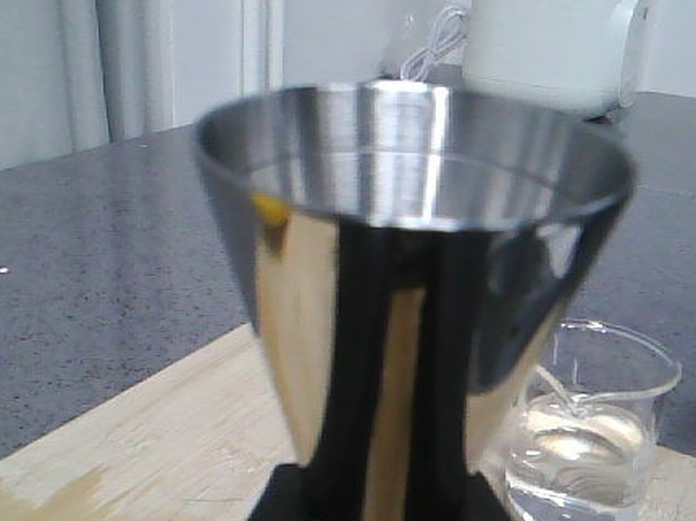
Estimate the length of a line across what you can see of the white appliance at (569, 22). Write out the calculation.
Real size ≈ 21.1 cm
Opposite edges: (471, 8), (644, 34)
Apparent size = √((644 − 471)² + (34 − 8)²) = 175 px
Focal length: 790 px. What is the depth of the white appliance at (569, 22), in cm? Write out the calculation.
Depth = focal length × real size ÷ apparent size = 790 × 21.1 ÷ 175 = 95.3 cm
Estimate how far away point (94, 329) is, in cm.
41.2
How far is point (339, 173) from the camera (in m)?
0.105
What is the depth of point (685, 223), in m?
0.656
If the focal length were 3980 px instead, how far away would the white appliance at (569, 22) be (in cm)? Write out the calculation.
Depth = focal length × real size ÷ apparent size = 3980 × 21.1 ÷ 175 = 479.9 cm
